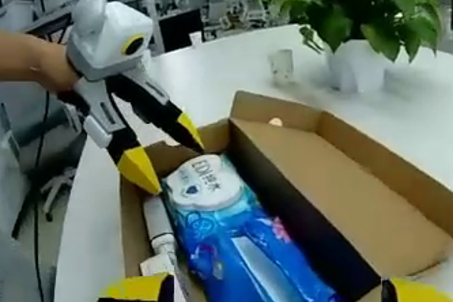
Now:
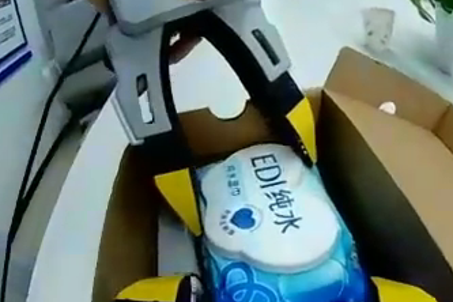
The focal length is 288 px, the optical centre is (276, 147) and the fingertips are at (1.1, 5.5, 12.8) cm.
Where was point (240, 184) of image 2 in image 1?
[188, 176]
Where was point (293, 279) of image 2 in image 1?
[221, 212]
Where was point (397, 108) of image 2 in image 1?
[283, 121]
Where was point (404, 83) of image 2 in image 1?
[284, 105]
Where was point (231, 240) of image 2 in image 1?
[187, 200]
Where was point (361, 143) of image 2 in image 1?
[254, 147]
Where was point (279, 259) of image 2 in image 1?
[212, 202]
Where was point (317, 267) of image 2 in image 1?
[233, 204]
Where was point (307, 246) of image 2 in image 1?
[225, 194]
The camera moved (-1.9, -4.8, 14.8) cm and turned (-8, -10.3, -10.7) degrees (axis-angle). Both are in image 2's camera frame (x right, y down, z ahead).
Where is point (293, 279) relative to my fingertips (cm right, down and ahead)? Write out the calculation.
Same point in image 1: (221, 212)
Lens distortion: noticeable, but triangulation still works here
With the camera's turn undone = (221, 212) rotated by (8, 10.3, 10.7) degrees = (267, 164)
Shift in y = 164 − 279 = -115 px
Pixels from centre = 164 − 147 = 17 px
Depth = (focal length × move down − pixels from centre × move ahead) ÷ shift = (288 × (-4.8) − 17 × 14.8) ÷ (-115) = (-1382.4 − 251.6) ÷ (-115) = -1634 ÷ (-115) = 14.2 cm
Right of the camera ≈ 0.9 cm
Down from the camera ≈ 7.1 cm
From the fingertips = (right, down, depth) − fingertips = (0.9, 7.1, 14.2) − (1.1, 5.5, 12.8) = (-0.2, 1.6, 1.4) cm
Between the fingers? maybe
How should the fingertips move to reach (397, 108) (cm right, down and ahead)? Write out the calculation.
Same point in image 1: (283, 121)
Lens distortion: too large to triangulate
Estimated depth ≈ 25.3 cm
Right of the camera ≈ 11.5 cm
Down from the camera ≈ -3.7 cm
From the fingertips = (right, down, depth) − fingertips = (11.5, -3.7, 25.3) − (1.1, 5.5, 12.8) = (10.4, -9.2, 12.5) cm
Between the fingers? no
